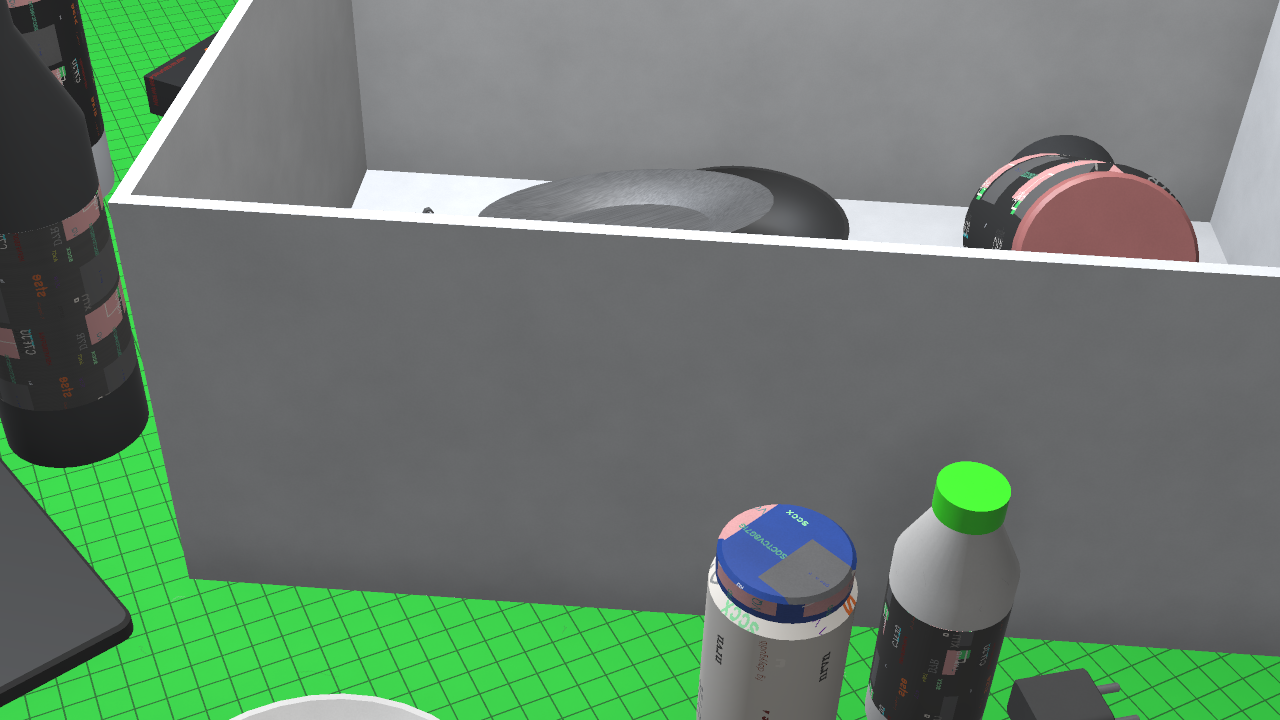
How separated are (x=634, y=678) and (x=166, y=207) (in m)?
0.301

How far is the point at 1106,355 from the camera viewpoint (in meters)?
0.631

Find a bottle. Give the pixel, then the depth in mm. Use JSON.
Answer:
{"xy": [946, 603], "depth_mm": 620}

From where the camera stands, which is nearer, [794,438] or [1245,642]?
[794,438]

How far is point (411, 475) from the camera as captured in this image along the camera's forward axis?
2.294 feet

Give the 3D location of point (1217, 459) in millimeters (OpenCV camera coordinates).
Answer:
(253, 44, 662)

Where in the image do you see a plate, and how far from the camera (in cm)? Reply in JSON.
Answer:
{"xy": [642, 200], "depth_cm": 92.3}

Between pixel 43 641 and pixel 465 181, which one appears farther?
pixel 465 181

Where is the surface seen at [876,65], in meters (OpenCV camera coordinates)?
(0.154, -0.192, 0.985)

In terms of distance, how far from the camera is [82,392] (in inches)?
31.04

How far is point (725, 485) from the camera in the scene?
0.690 m

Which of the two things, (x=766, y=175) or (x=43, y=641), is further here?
(x=766, y=175)

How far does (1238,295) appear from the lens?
60.8 centimetres

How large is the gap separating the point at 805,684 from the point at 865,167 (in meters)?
0.495

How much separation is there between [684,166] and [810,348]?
0.424 metres

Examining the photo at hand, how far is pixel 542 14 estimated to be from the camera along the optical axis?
0.979m

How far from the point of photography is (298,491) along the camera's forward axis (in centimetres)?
71.0

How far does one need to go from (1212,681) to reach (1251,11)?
44.8 centimetres

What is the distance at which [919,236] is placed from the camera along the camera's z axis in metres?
1.015
